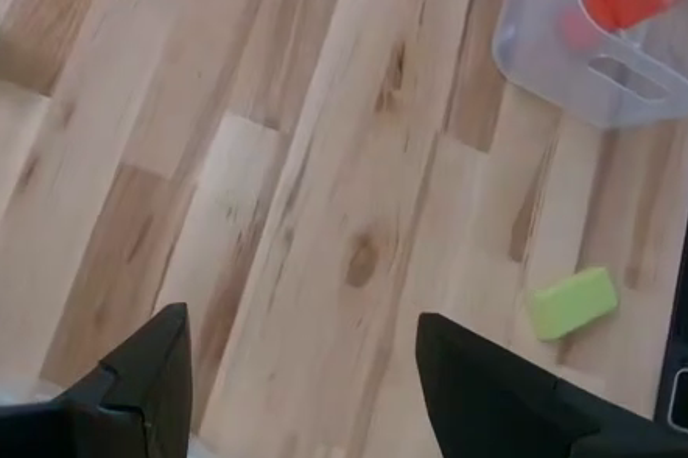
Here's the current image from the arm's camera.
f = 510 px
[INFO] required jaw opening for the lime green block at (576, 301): 1.3 inches
